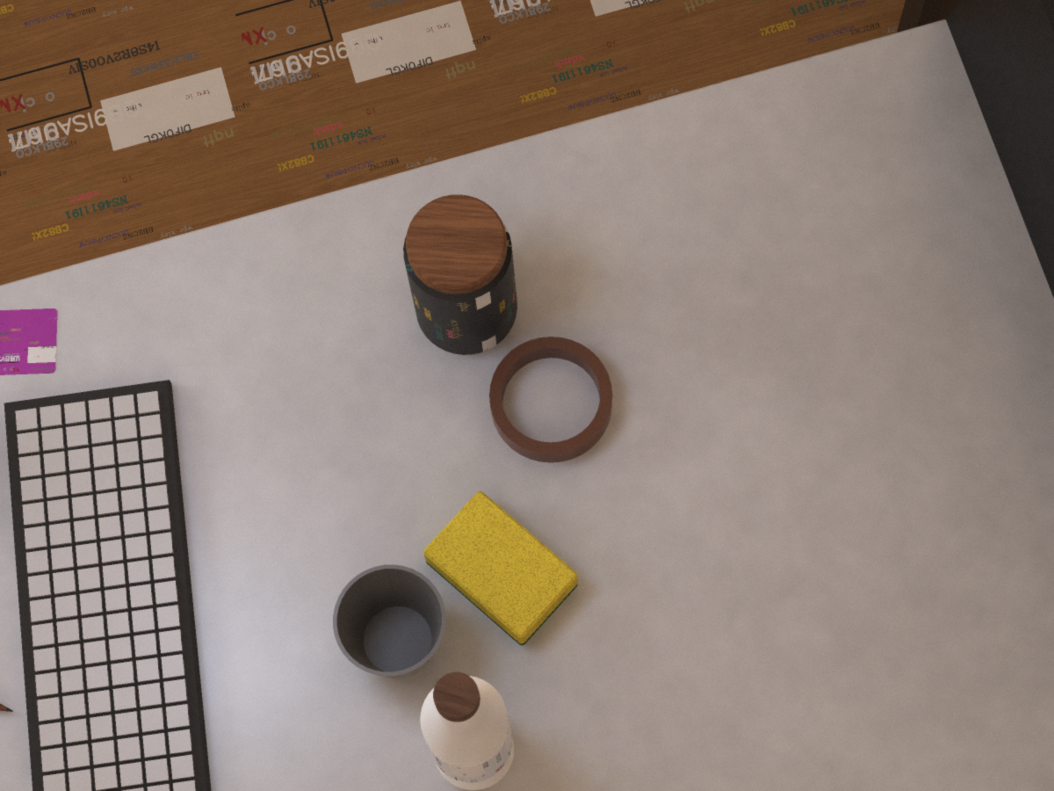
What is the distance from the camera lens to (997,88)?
1801mm

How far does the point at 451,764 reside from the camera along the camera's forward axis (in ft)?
5.24

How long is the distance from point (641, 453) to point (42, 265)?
1263 millimetres

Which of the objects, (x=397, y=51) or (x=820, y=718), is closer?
(x=820, y=718)

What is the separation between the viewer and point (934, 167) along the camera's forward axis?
72.77 inches

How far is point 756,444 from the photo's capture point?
1.78m

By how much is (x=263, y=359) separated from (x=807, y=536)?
447 mm

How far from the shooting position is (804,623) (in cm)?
174.0

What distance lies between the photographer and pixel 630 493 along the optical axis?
177.4cm

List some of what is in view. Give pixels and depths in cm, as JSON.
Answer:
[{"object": "bottle", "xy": [467, 731], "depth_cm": 154.5}, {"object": "sponge", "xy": [501, 568], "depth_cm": 172.6}]

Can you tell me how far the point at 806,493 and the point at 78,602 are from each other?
560 mm

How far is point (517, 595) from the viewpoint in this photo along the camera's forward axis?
1720 millimetres

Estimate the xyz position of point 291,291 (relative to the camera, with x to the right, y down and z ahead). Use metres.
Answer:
(-0.187, -0.083, 1.832)

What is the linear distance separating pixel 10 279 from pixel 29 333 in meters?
1.03

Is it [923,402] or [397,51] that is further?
[397,51]

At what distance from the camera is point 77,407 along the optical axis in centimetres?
179.0

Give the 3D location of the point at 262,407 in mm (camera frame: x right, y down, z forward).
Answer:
(-207, 9, 1804)
